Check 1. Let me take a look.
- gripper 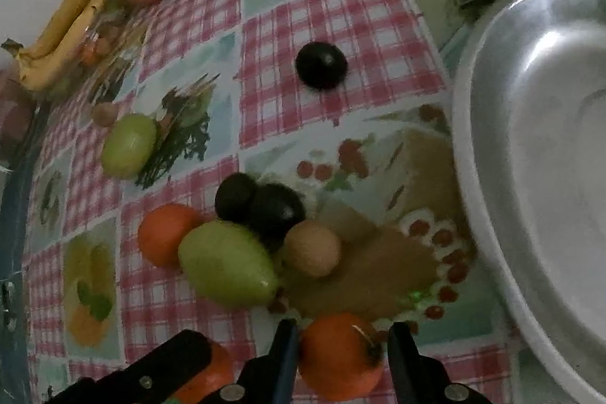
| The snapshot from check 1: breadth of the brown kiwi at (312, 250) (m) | 0.026 |
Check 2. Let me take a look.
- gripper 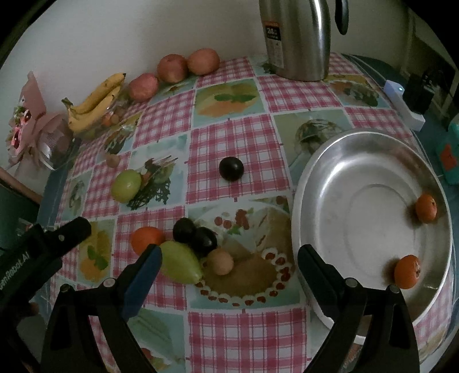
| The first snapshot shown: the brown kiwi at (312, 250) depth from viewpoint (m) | 0.138 |
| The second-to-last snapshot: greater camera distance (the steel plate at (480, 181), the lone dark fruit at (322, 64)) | lone dark fruit |
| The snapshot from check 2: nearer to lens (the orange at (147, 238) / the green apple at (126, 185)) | orange |
